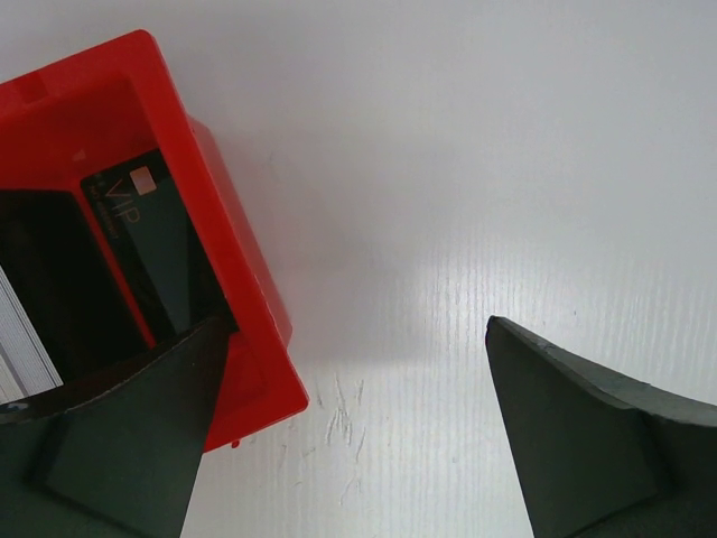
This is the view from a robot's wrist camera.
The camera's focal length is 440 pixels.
The dark grey credit card at pixel 147,240 — depth, in centimetres? 20.4
Please report the distance between the lens and the red bin at pixel 214,214. Measure in centimetres. 13.2
How distant is the dark grey credit card at pixel 147,240 from the red bin at pixel 214,214, in centimetres? 9.1
What is the distance between the camera and point 636,499, in centimetres? 6.9
Of the two, point 189,401 and point 319,137, which one is farther back? point 319,137
What's the camera's distance to point 556,204, in centimetres? 21.2
